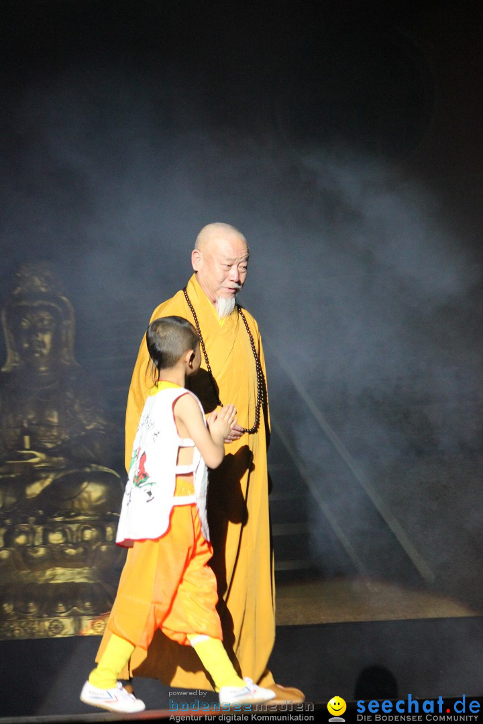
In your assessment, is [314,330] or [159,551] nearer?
[159,551]

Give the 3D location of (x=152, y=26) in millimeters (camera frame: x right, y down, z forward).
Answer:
(-707, -2669, 11828)

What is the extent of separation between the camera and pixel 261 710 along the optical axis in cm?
427

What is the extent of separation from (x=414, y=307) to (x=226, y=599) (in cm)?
795

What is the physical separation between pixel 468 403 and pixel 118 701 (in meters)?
8.20

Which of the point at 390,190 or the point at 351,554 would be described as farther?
the point at 390,190

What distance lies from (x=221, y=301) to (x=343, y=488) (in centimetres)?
579

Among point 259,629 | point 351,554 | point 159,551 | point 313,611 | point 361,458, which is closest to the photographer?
point 159,551

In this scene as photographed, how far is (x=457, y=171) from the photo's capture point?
13.2 meters

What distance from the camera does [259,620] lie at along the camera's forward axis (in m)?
5.28

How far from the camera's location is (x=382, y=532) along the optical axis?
32.9ft

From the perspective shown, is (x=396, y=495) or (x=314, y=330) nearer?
(x=396, y=495)

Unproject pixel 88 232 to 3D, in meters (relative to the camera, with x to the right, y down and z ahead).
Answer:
(-1.32, -1.13, 12.90)

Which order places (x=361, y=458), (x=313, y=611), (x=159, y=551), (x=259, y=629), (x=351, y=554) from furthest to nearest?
(x=361, y=458)
(x=351, y=554)
(x=313, y=611)
(x=259, y=629)
(x=159, y=551)

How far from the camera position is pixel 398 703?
441 centimetres

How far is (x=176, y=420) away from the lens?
4.34 meters

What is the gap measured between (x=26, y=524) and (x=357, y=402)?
4523 mm

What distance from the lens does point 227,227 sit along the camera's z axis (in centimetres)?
508

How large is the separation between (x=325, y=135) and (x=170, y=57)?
5.79ft

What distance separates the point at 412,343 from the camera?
1259 cm

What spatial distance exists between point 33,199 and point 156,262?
1391 millimetres

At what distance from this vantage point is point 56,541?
27.0 ft

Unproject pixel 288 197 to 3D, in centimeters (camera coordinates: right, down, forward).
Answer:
(42, -148, 1337)
